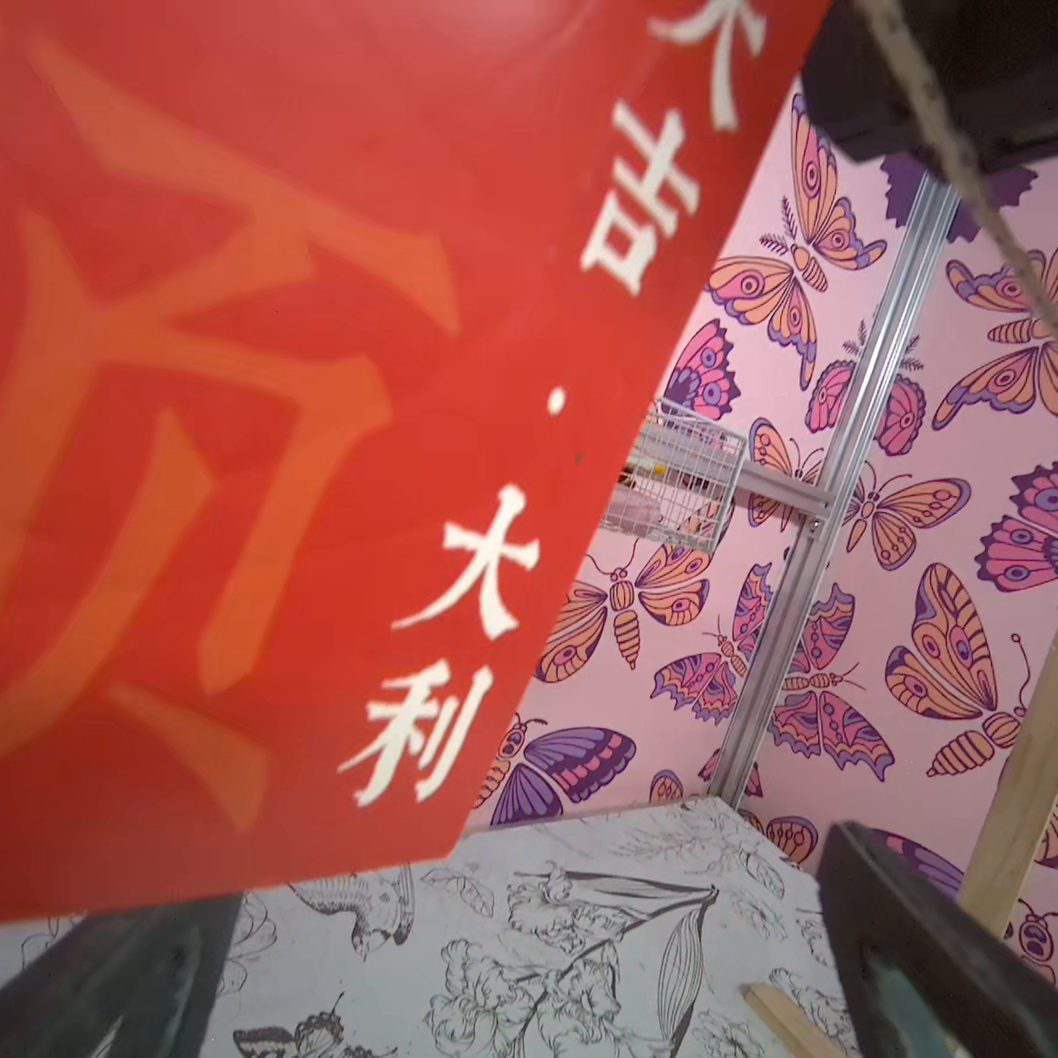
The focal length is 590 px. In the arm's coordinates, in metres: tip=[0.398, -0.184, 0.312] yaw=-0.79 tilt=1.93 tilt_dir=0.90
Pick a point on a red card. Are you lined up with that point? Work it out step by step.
Red card: at (154, 439)
Going straight down, the gripper lands at: (535, 853)
Error right in the picture ~ -0.049 m
Error up in the picture ~ -0.036 m (as if seen from straight overhead; perspective puts the point's pixel above the landing spot)
Picture right, in the arm's axes = (cos(yaw), sin(yaw)) = (cos(-0.79), sin(-0.79)) = (0.704, -0.710)
Picture up, in the arm's axes = (-sin(yaw), cos(yaw)) = (0.710, 0.704)
Move = error right * picture right + error up * picture up = -0.049 * (0.704, -0.710) + (-0.036) * (0.710, 0.704) = (-0.060, 0.009) m
Goal = tip + move = (0.398, -0.184) + (-0.060, 0.009) = (0.338, -0.175) m
Length of the move = sqrt((-0.060)**2 + 0.009**2) = 0.061 m
Lined up (within 0.02 m)? 0.061 >= 0.02, so no
